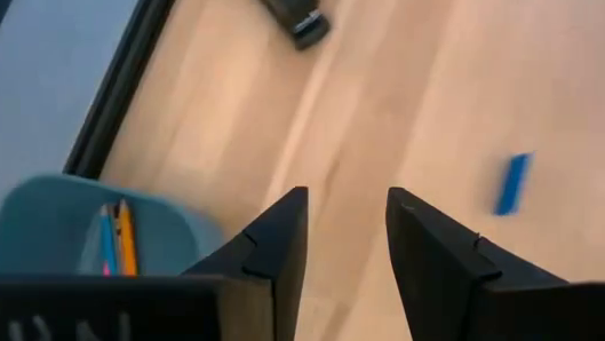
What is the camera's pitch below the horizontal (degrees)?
80
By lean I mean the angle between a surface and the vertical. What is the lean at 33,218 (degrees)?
11
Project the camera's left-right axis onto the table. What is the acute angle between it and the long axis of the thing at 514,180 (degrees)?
70
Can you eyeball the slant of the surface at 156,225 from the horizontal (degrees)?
6
